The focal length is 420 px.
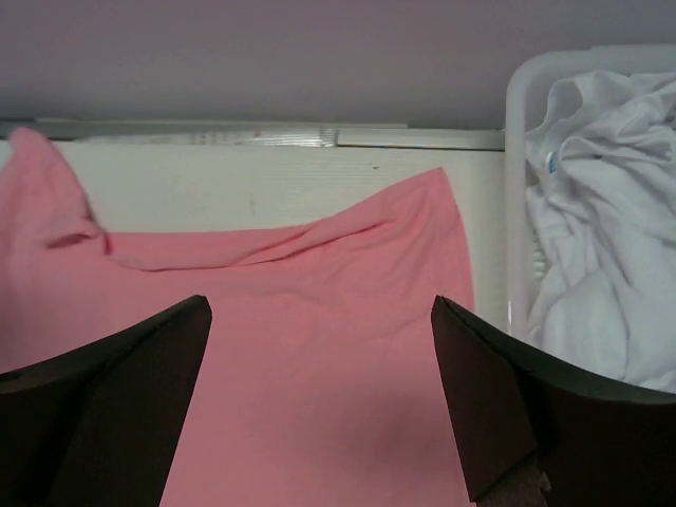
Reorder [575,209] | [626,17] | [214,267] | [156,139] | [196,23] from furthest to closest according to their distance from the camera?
[156,139], [214,267], [575,209], [196,23], [626,17]

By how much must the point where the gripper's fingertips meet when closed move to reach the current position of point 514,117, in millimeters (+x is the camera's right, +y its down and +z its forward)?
(139, -123, 159)

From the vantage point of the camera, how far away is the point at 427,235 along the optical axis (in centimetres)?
39.9

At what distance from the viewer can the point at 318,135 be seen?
0.447 metres

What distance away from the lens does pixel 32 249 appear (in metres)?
0.456

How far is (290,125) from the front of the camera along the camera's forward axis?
1.500ft

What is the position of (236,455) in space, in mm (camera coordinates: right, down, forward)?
(-95, 181, 380)

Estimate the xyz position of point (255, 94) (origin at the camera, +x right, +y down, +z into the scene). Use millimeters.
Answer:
(-84, -166, 415)

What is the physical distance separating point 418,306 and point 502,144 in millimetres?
187

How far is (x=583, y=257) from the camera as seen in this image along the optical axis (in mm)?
350

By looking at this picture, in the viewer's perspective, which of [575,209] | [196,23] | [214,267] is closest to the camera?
[196,23]

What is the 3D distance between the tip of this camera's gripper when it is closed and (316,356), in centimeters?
25.2

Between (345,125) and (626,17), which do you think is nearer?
(626,17)

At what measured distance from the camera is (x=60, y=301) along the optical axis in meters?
0.438

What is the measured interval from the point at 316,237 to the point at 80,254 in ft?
0.857

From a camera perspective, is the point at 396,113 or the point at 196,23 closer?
the point at 196,23

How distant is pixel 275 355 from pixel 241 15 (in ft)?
0.953

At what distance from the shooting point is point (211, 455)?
1.257ft

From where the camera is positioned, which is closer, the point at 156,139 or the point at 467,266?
the point at 467,266

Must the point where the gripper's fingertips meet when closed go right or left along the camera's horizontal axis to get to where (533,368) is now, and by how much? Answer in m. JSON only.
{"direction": "right", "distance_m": 0.046}

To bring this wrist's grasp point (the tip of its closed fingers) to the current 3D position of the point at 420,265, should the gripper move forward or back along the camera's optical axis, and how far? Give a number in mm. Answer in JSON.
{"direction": "forward", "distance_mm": 244}

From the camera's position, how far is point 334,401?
0.379 meters

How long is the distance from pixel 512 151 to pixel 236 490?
0.372 m

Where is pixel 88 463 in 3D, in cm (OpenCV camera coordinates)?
(-4.7, 3.8, 7.7)

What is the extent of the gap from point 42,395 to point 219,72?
14.97 inches

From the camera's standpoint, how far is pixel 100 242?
1.461ft

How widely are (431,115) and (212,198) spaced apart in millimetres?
244
